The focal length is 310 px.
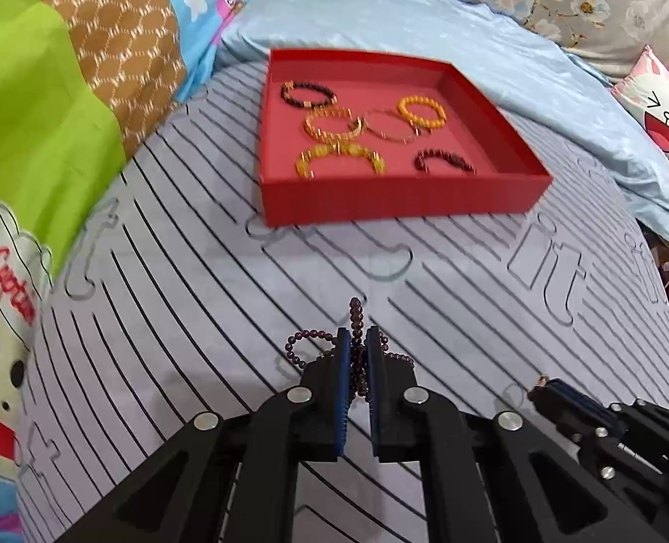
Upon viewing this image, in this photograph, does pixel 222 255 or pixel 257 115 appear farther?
pixel 257 115

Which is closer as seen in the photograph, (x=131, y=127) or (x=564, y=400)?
(x=564, y=400)

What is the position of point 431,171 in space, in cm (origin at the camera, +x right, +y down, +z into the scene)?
(8.9, -9.3, 26.2)

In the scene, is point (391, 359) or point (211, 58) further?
point (211, 58)

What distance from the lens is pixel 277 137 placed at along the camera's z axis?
0.875 ft

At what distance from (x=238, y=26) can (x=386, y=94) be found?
0.29 meters

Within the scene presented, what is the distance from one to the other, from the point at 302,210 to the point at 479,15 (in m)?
1.05

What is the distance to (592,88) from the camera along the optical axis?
0.57m

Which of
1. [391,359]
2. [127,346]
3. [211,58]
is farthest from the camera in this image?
[211,58]

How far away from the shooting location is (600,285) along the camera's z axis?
0.22 metres

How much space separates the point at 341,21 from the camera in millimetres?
399

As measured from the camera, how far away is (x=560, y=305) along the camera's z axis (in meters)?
0.20

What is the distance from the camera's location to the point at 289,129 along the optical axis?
27.6 cm

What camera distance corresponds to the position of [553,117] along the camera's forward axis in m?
0.35

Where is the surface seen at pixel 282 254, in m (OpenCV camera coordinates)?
(-0.036, -0.011, 0.207)

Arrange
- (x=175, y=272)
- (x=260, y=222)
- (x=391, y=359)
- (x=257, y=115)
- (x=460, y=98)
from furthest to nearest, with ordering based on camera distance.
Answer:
(x=460, y=98)
(x=257, y=115)
(x=260, y=222)
(x=175, y=272)
(x=391, y=359)

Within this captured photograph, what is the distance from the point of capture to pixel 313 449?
6.9cm

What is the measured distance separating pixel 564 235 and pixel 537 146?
6.36 inches

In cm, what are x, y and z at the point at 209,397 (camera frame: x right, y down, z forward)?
(-7.4, 7.4, 15.7)

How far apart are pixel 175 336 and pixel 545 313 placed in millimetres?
270

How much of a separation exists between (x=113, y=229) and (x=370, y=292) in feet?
0.69

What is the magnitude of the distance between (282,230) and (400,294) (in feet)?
0.31

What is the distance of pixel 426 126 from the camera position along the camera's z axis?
0.985ft
